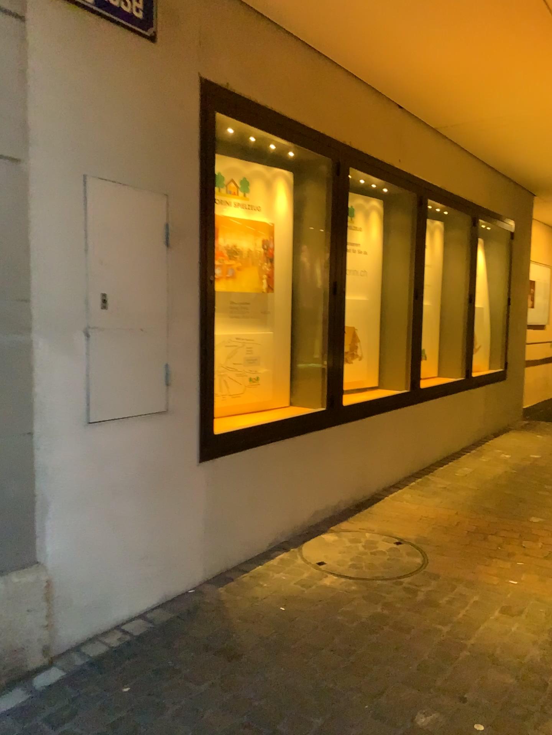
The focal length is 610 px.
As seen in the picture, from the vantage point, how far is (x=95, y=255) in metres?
2.21

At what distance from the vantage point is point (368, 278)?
4.54 m

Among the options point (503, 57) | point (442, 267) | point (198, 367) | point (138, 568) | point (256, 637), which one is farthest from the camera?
point (442, 267)

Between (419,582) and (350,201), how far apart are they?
2733mm

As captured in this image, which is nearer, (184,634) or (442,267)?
(184,634)

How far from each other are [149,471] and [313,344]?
1414 millimetres

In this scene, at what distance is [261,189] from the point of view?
3.47 meters

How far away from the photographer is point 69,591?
2207 millimetres

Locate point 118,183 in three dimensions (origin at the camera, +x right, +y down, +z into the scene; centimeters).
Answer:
(-59, -66, 228)

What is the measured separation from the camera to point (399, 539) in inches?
131

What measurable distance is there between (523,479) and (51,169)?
379 cm

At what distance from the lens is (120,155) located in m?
2.28

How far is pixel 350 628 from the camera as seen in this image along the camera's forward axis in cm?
235

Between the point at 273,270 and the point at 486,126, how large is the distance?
210cm

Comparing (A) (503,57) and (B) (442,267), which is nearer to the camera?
(A) (503,57)

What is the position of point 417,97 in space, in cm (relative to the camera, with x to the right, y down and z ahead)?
(90, -166, 387)

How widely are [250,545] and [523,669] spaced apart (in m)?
1.39

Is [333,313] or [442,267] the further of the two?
[442,267]

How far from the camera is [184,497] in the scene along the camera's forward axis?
8.79 feet

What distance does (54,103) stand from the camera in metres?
2.04

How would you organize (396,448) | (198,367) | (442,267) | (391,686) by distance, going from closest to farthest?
1. (391,686)
2. (198,367)
3. (396,448)
4. (442,267)

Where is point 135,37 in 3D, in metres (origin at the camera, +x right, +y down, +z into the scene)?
(-0.52, -1.21, 2.29)

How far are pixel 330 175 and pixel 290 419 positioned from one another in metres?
1.42
